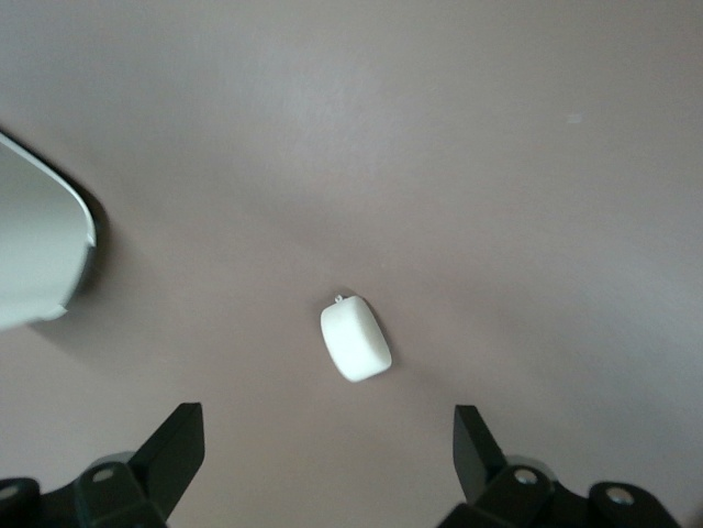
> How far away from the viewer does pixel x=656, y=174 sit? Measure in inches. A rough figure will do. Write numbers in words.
eleven inches
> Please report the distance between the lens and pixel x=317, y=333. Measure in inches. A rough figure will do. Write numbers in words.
fourteen inches
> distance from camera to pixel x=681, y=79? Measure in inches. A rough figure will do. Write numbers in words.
eleven inches
